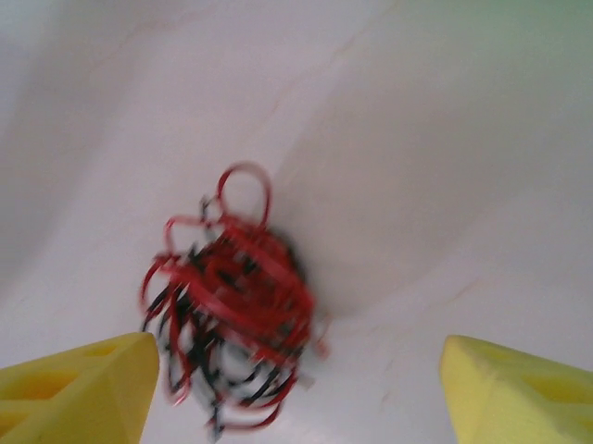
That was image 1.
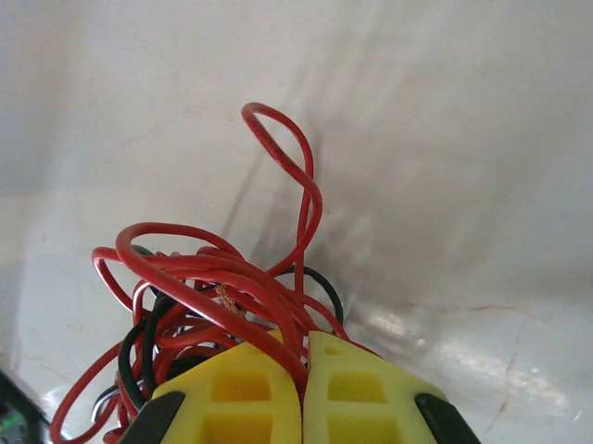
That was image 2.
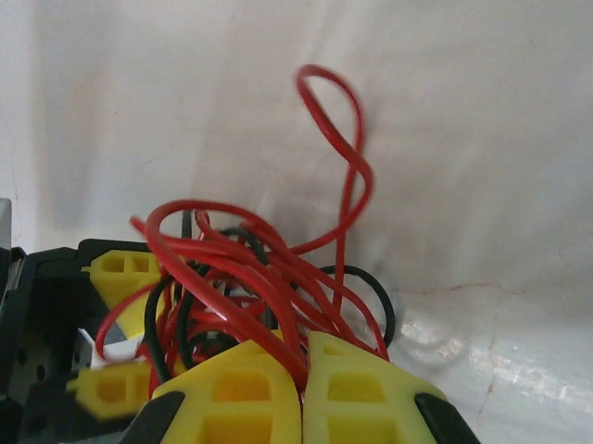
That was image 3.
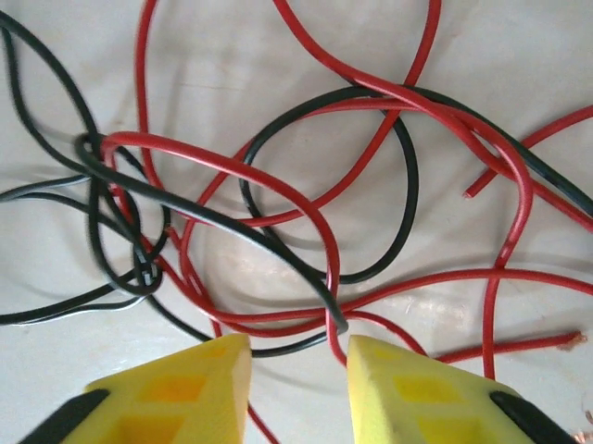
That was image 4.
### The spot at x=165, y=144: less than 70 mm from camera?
Nope.

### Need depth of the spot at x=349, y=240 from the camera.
129 mm.

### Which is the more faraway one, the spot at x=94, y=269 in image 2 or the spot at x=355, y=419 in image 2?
The spot at x=94, y=269 in image 2.

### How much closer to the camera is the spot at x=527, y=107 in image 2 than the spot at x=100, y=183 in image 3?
161 mm.

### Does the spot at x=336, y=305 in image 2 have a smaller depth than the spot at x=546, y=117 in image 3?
Nope.

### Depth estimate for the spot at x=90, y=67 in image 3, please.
252 mm.

